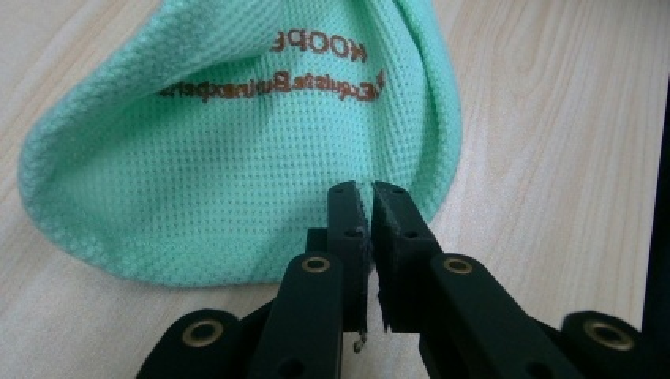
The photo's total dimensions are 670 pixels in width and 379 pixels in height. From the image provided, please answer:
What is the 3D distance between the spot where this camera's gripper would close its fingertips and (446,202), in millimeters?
34

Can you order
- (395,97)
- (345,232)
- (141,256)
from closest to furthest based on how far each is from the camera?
(345,232) → (141,256) → (395,97)

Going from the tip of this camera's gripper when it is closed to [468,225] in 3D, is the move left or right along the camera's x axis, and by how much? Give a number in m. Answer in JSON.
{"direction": "right", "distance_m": 0.040}

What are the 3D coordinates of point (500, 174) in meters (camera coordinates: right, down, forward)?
(0.065, -0.006, 0.134)

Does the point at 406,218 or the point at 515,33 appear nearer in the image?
the point at 406,218

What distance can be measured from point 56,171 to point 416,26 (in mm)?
122

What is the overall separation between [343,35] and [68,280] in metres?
0.120

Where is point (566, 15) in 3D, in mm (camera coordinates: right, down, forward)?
(112, -85, 164)

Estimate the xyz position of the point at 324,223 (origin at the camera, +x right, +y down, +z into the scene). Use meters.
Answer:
(-0.003, 0.010, 0.099)

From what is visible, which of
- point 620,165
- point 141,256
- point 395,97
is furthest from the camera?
point 620,165

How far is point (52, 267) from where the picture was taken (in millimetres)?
99

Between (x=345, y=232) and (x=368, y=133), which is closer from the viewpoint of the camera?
(x=345, y=232)

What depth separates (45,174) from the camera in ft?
0.251

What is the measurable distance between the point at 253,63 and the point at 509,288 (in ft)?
0.394

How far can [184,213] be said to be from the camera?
0.095 m

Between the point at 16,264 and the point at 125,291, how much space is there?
0.031m

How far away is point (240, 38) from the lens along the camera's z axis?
0.337 feet

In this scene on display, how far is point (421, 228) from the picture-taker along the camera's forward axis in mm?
76

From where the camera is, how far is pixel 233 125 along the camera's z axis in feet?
0.373

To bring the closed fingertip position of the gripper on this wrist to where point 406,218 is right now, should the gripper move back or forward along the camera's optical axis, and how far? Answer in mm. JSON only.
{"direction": "back", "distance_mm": 35}

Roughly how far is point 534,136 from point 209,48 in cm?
12.8

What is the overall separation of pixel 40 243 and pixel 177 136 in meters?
0.052

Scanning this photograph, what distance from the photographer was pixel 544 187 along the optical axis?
0.448 feet

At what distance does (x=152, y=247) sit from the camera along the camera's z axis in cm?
9.3

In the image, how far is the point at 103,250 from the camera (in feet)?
0.295

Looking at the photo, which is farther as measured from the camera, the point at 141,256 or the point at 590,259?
the point at 590,259

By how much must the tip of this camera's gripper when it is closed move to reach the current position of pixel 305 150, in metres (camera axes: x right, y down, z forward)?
(-0.019, -0.021, 0.002)
